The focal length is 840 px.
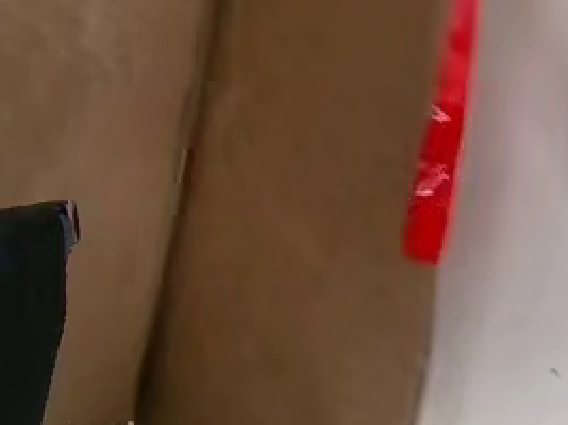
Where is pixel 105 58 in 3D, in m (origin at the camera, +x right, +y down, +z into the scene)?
(-0.026, -0.023, 0.124)

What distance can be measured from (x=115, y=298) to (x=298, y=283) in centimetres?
3.2

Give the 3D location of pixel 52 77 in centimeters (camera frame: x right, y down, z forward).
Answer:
(-3.1, -1.8, 11.2)

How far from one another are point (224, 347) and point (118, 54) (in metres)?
0.055

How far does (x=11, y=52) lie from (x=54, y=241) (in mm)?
28

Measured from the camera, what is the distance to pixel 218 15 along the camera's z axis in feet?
0.479

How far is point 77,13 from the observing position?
4.55 inches

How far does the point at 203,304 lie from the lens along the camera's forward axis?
0.153m

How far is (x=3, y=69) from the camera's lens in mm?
103

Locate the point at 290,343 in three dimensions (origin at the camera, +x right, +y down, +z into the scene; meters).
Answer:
(0.001, 0.022, 0.142)

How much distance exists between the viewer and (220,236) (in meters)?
0.150

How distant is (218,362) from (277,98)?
0.048 m

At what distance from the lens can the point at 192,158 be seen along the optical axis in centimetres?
15.2

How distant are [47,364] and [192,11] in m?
0.071

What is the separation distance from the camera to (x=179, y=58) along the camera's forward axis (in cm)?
14.2

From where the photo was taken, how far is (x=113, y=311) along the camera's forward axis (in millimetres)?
147

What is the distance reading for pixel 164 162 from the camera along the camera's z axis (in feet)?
0.480
